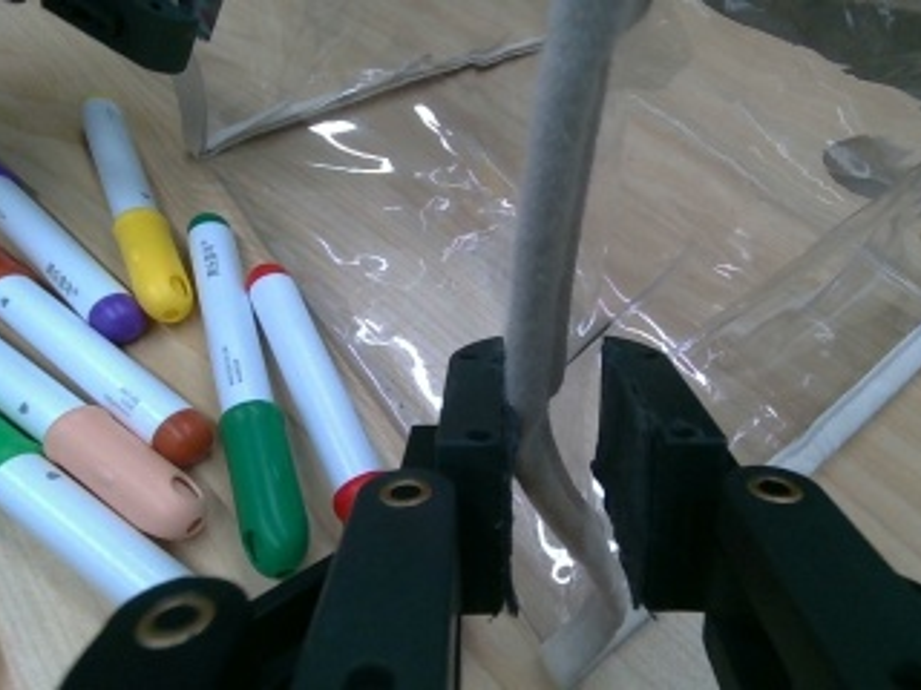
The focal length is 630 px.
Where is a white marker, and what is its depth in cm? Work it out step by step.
Location: (297, 349)
Edge pixels: (292, 396), (337, 378)
Span in pixels = sqrt((337 - 292)**2 + (396 - 378)**2) = 48 px
True span ~ 1.4 cm
Depth = focal length * true span / span in pixels = 630 * 1.4 / 48 = 18.4 cm
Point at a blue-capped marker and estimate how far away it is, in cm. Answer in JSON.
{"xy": [79, 277], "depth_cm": 19.5}
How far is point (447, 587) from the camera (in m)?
0.055
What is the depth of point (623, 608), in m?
0.149
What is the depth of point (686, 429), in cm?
7.6
